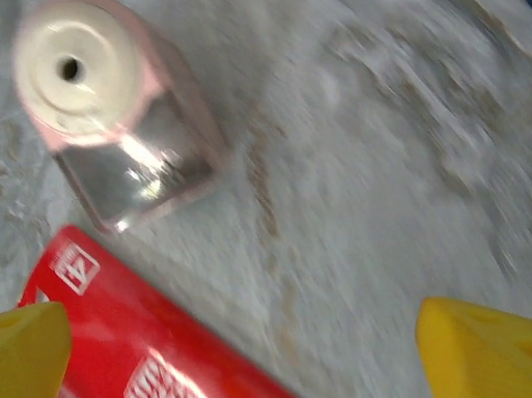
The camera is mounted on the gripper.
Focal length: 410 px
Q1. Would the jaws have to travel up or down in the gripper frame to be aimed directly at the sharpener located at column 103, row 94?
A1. up

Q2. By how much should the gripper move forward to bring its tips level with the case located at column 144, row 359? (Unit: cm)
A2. 5.3

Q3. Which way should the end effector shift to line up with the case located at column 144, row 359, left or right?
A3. left

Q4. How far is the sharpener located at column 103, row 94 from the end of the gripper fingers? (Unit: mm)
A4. 94

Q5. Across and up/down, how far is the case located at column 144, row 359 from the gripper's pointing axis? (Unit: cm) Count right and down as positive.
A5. -4.3, 8.1

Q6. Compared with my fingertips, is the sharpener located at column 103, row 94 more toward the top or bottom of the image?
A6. top

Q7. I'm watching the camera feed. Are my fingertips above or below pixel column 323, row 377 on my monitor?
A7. above

